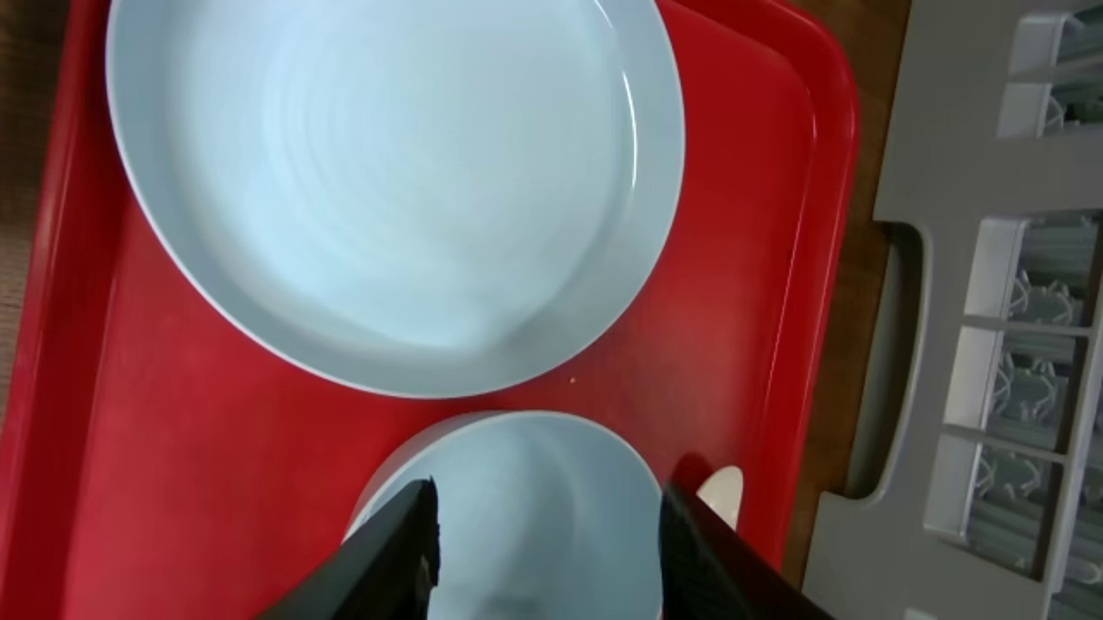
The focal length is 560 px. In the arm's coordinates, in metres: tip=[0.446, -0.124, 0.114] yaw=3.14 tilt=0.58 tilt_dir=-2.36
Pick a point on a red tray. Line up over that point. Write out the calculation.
Red tray: pixel (190, 455)
Going straight down, the gripper lands at: (423, 395)
Gap right in the picture: about -0.070 m
Gap up in the picture: about -0.018 m
Picture right, in the arm's axes = (cos(yaw), sin(yaw)) = (cos(3.14), sin(3.14)) = (-1.000, 0.002)
Picture up, in the arm's axes = (-sin(yaw), cos(yaw)) = (-0.002, -1.000)
Move = gap right * picture right + gap up * picture up = -0.070 * (-1.000, 0.002) + (-0.018) * (-0.002, -1.000) = (0.070, 0.018) m
Goal = tip + move = (0.446, -0.124) + (0.070, 0.018) = (0.516, -0.106) m
Distance to move = sqrt(0.070^2 + 0.018^2) = 0.072 m
Lined up before moving (within 0.02 m)? 0.072 >= 0.02, so no
